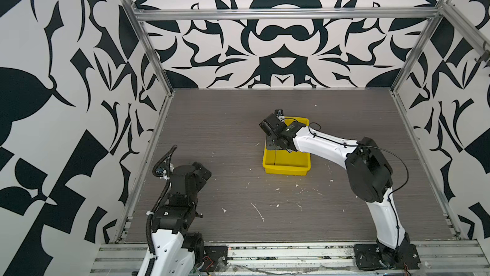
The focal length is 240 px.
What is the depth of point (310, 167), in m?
0.882
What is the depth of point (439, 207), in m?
0.881
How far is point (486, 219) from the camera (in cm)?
75.8
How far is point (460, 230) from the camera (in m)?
0.854
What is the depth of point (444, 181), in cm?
94.2
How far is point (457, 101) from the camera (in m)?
0.867
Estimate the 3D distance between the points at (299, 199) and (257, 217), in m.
0.165
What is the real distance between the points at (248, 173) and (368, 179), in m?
0.523
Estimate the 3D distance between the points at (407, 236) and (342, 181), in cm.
29.3
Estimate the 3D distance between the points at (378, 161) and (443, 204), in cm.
58.5
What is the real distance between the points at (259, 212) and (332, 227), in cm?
25.6
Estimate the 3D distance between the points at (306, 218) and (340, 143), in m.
0.388
